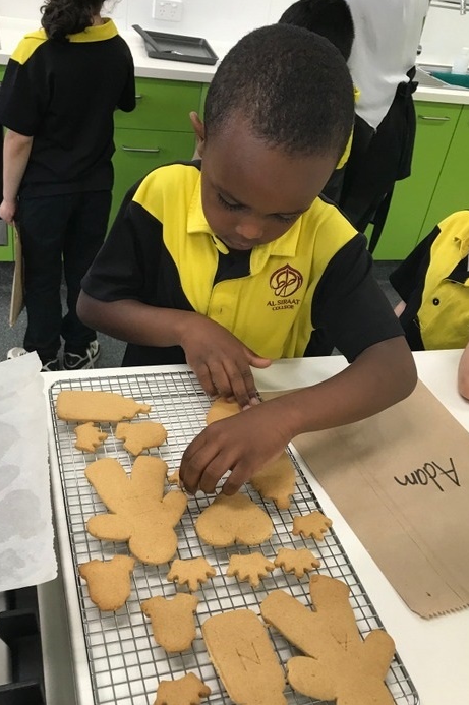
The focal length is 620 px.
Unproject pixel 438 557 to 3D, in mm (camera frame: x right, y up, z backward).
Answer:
(223, -224, -680)

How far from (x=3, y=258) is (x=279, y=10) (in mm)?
1530

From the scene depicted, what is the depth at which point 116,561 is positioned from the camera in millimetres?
578

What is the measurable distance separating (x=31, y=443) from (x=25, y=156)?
4.15ft

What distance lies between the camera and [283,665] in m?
0.54

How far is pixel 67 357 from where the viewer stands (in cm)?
207

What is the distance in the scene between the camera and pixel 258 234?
748mm

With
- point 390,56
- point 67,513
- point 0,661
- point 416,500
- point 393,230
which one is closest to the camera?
point 0,661

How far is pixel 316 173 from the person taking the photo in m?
0.70

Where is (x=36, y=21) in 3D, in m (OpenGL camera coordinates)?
(-0.74, 1.24, -2.35)

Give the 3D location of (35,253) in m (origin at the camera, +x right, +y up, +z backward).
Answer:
(-0.58, 0.29, -1.82)

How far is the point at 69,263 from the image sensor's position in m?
1.95

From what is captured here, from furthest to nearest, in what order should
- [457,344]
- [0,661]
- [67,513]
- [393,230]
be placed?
[393,230] → [457,344] → [67,513] → [0,661]

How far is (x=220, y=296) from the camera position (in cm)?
94

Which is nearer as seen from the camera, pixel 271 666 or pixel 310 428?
pixel 271 666

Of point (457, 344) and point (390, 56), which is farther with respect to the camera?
point (390, 56)

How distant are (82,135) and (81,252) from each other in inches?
14.3

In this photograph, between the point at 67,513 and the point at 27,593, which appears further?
the point at 67,513

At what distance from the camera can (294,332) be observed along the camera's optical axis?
105 centimetres

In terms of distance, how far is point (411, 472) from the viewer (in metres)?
0.79

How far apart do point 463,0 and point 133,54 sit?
143 centimetres

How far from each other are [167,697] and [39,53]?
148 centimetres

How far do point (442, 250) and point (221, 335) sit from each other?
2.05 feet
